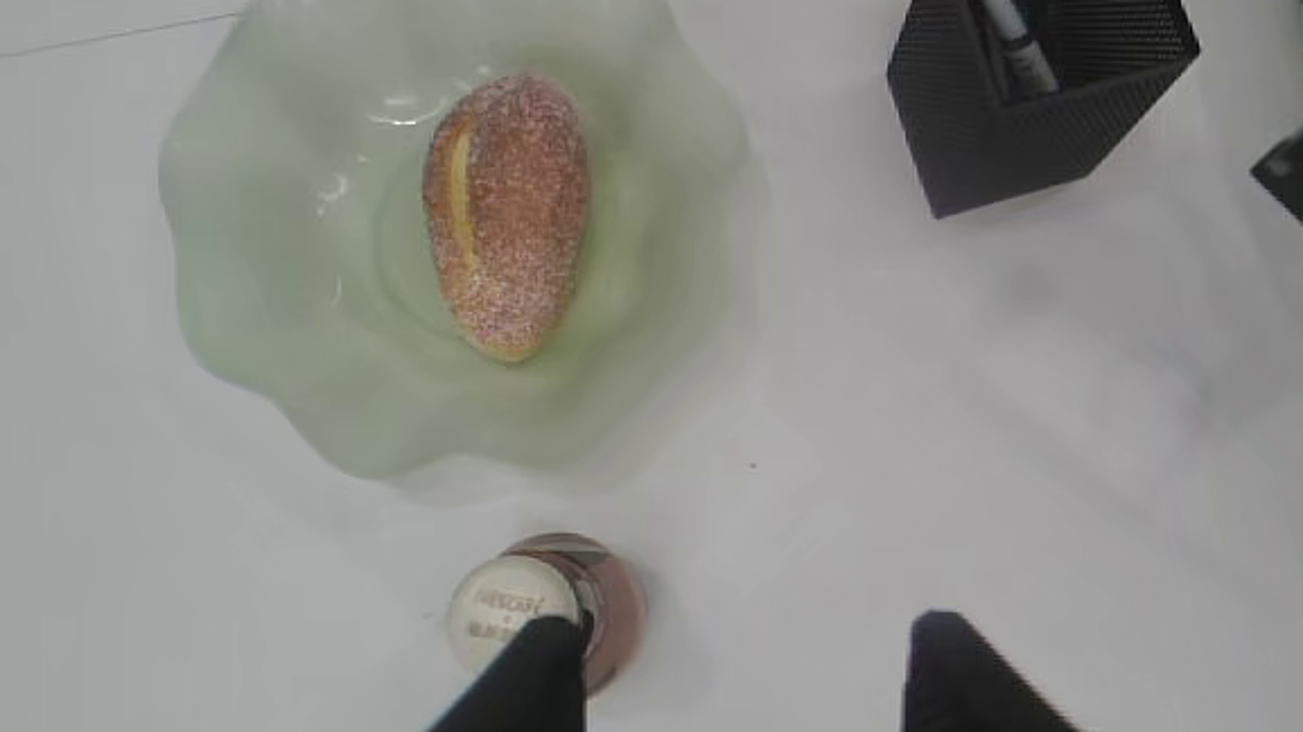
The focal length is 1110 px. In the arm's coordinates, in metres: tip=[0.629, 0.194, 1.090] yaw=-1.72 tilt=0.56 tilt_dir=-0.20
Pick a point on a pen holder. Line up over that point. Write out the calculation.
Pen holder: pixel (1112, 25)
Going straight down, the gripper lands at: (703, 641)
Gap right in the image ≈ 0.153 m
Gap up in the image ≈ 0.233 m
Image right, in the arm's axes = (cos(yaw), sin(yaw)) = (cos(-1.72), sin(-1.72)) = (-0.149, -0.989)
Image up, in the arm's axes = (-sin(yaw), cos(yaw)) = (0.989, -0.149)
Move = gap right * image right + gap up * image up = 0.153 * (-0.149, -0.989) + 0.233 * (0.989, -0.149) = (0.208, -0.186) m
New position = tip + move = (0.629, 0.194) + (0.208, -0.186) = (0.837, 0.008) m
Distance to move = sqrt(0.208^2 + (-0.186)^2) = 0.279 m
Lined up before moving (within 0.02 m)? 0.279 >= 0.02, so no
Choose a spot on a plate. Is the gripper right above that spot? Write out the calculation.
Plate: pixel (294, 154)
Going straight down, the gripper lands at: (703, 641)
Gap right in the image ≈ -0.169 m
Gap up in the image ≈ 0.193 m
Image right, in the arm's axes = (cos(yaw), sin(yaw)) = (cos(-1.72), sin(-1.72)) = (-0.149, -0.989)
Image up, in the arm's axes = (-sin(yaw), cos(yaw)) = (0.989, -0.149)
Move = gap right * image right + gap up * image up = -0.169 * (-0.149, -0.989) + 0.193 * (0.989, -0.149) = (0.216, 0.138) m
New position = tip + move = (0.629, 0.194) + (0.216, 0.138) = (0.845, 0.332) m
Distance to move = sqrt(0.216^2 + 0.138^2) = 0.256 m
Lined up (within 0.02 m)? 0.256 >= 0.02, so no
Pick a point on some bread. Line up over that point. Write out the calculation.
Bread: pixel (504, 184)
Going straight down, the gripper lands at: (703, 641)
Gap right in the image ≈ -0.075 m
Gap up in the image ≈ 0.165 m
Image right, in the arm's axes = (cos(yaw), sin(yaw)) = (cos(-1.72), sin(-1.72)) = (-0.149, -0.989)
Image up, in the arm's axes = (-sin(yaw), cos(yaw)) = (0.989, -0.149)
Move = gap right * image right + gap up * image up = -0.075 * (-0.149, -0.989) + 0.165 * (0.989, -0.149) = (0.174, 0.050) m
New position = tip + move = (0.629, 0.194) + (0.174, 0.050) = (0.803, 0.244) m
Distance to move = sqrt(0.174^2 + 0.050^2) = 0.181 m
Lined up before moving (within 0.02 m)? 0.181 >= 0.02, so no
